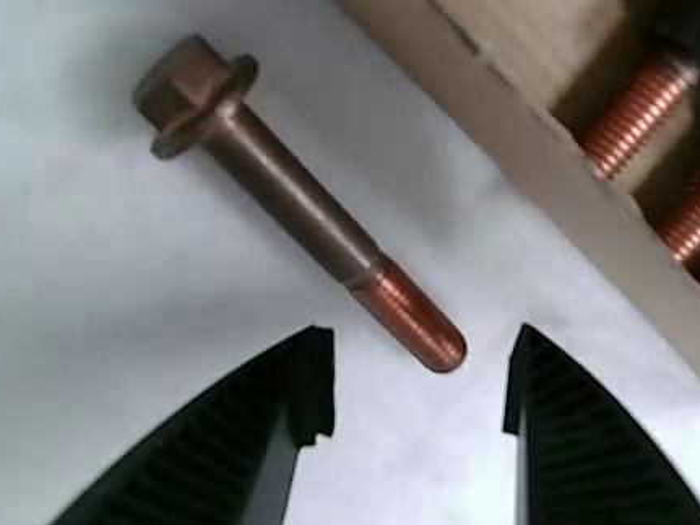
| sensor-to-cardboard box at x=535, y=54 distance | 132 millimetres |
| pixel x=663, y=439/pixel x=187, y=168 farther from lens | Pixel x=663, y=439 |
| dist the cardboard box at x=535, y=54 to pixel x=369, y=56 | 31 millimetres |
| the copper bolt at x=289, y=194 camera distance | 120 millimetres |
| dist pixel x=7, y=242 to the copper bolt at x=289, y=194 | 48 millimetres |
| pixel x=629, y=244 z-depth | 114 millimetres |
